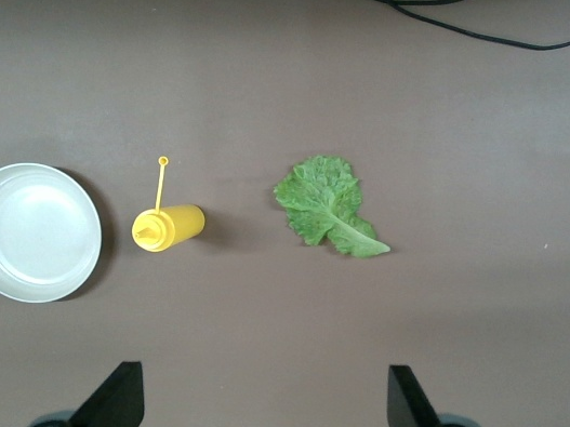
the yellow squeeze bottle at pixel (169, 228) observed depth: 0.465 m.
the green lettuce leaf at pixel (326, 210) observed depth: 0.572 m.
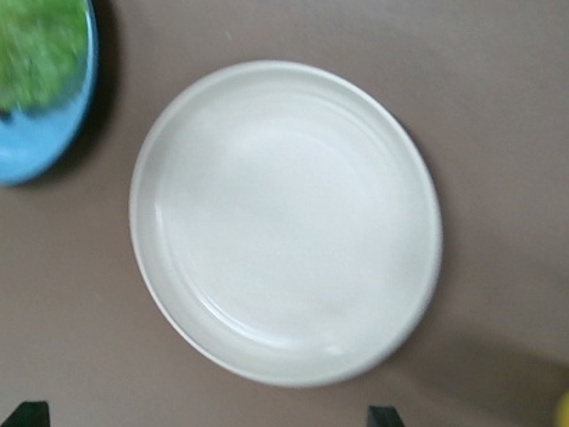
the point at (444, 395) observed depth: 0.334 m.
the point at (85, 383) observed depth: 0.432 m.
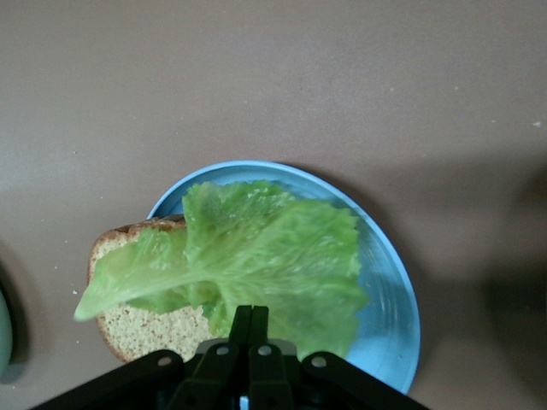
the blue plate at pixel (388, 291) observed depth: 0.188 m.
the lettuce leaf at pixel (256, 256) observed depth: 0.164 m.
